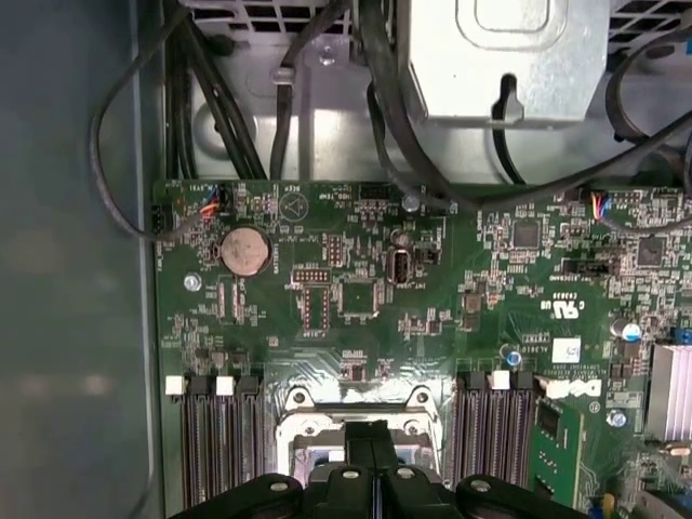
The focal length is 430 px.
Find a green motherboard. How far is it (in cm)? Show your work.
Location: (344, 292)
Endpoints: (159, 346), (652, 349)
Span in pixels = sqrt((652 - 159)**2 + (349 - 346)**2) = 493 px
Real span ~ 22.6 cm
Depth = focal length * real span / span in pixels = 430 * 22.6 / 493 = 19.7 cm
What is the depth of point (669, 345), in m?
0.194
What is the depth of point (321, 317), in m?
0.191
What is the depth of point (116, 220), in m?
0.149
